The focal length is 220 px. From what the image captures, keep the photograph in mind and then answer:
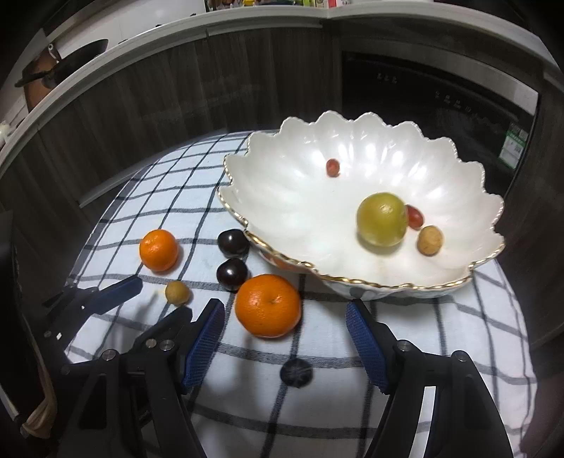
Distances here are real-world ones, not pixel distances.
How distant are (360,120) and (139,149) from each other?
60.5cm

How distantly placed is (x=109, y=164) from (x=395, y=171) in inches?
29.19

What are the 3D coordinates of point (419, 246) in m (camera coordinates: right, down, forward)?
(0.124, 0.004, 0.172)

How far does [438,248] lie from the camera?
6.28 inches

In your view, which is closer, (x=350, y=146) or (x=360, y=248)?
(x=360, y=248)

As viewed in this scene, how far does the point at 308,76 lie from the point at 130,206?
64.3 centimetres

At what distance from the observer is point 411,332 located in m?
0.137

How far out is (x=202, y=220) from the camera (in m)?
0.247

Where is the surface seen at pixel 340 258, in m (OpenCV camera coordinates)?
(0.048, 0.014, 0.184)

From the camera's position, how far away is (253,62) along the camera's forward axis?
46.4cm

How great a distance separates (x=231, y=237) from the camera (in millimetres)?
198

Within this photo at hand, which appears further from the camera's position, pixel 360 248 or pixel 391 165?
pixel 391 165

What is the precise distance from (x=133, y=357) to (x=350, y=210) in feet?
0.739

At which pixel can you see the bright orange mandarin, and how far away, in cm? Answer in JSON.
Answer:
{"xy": [267, 304], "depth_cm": 13.6}

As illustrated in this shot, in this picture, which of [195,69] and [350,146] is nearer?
[350,146]

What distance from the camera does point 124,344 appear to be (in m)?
0.147

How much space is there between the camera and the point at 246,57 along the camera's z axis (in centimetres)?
44.5

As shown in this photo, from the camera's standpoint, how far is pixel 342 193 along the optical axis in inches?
9.67
